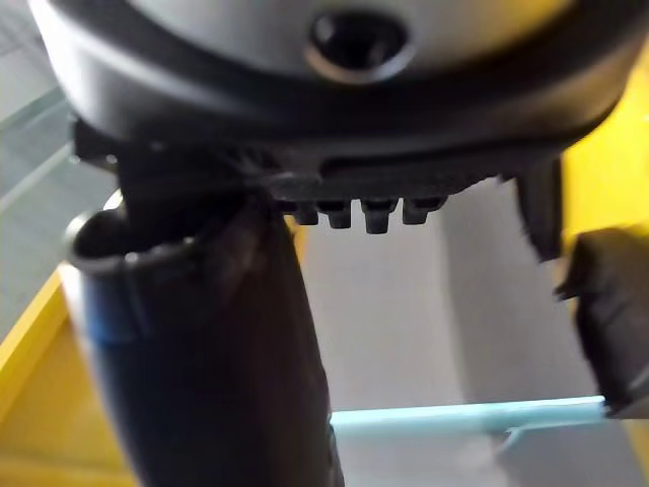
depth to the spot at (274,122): 2.1 inches.
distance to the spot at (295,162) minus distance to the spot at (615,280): -3.3 inches.
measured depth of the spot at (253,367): 2.3 inches.
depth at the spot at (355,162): 2.5 inches.
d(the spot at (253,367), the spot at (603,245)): 7.0 inches.
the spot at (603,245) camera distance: 5.9 inches.
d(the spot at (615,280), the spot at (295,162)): 6.6 inches.
